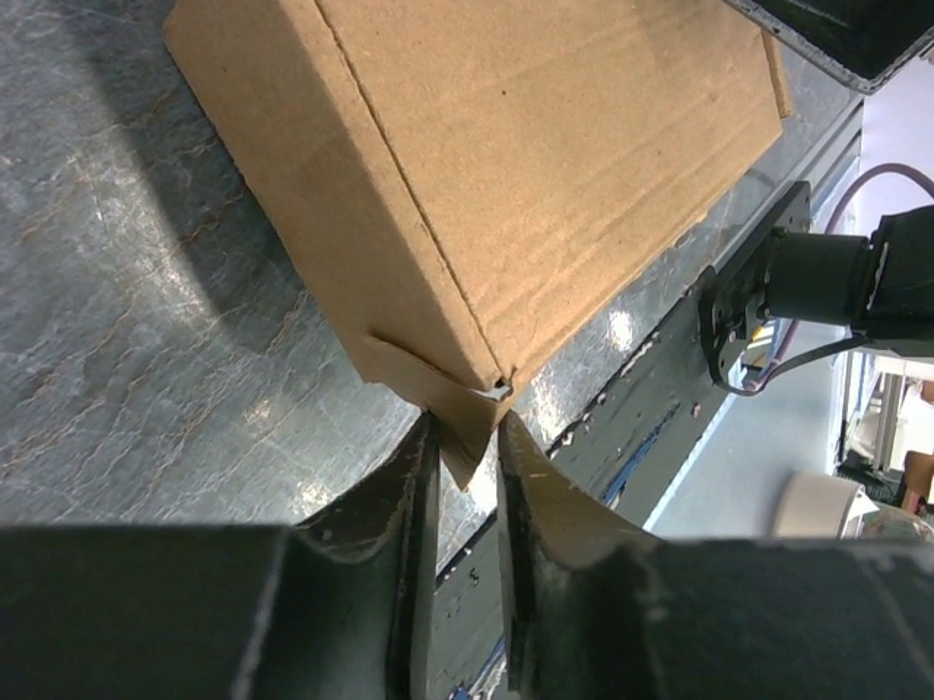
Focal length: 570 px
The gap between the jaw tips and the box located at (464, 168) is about 6.8 cm.
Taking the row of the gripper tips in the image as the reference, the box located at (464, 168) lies above it.
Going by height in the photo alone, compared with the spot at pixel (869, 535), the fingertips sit higher.
